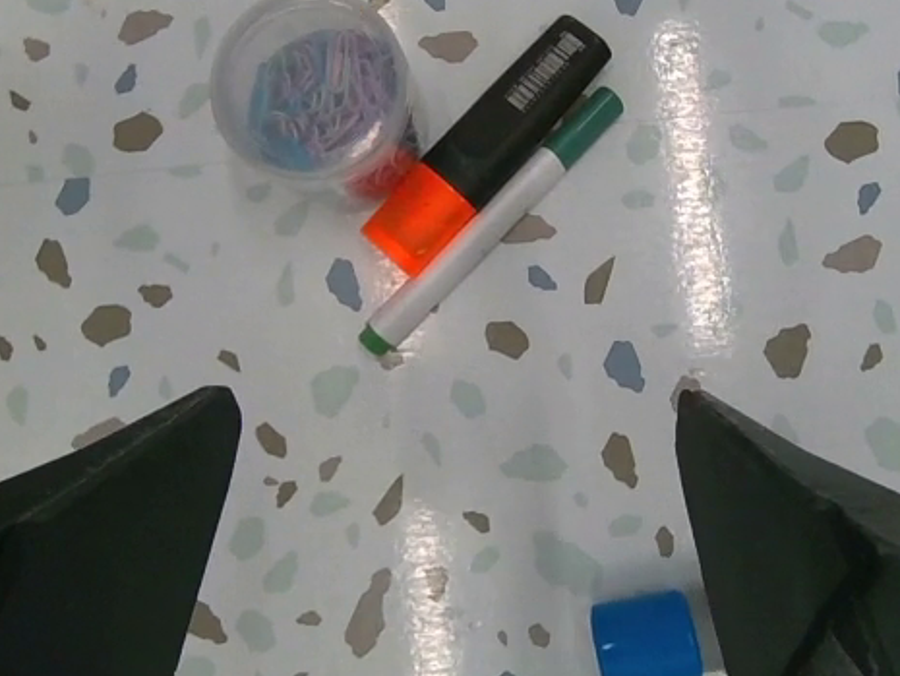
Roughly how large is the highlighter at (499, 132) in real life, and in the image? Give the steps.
Actual span ≈ 10.4 cm
Opposite edges: (385, 252), (595, 32)
Span in the image = √((595 - 385)² + (252 - 32)²) = 304 px
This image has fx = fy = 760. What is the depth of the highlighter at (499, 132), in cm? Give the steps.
Depth = focal length · actual span / span in the image = 760 · 10.4 / 304 = 26.0 cm
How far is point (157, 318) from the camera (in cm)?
27.2
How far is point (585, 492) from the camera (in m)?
0.26
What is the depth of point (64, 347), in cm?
27.3
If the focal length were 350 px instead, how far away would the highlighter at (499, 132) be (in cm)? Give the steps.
Depth = focal length · actual span / span in the image = 350 · 10.4 / 304 = 12.0 cm
